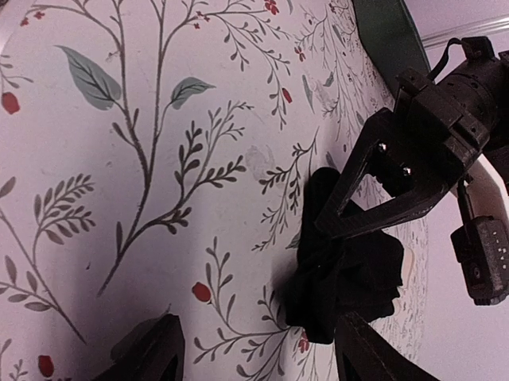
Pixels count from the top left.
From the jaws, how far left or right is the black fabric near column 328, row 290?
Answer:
0.034 m right
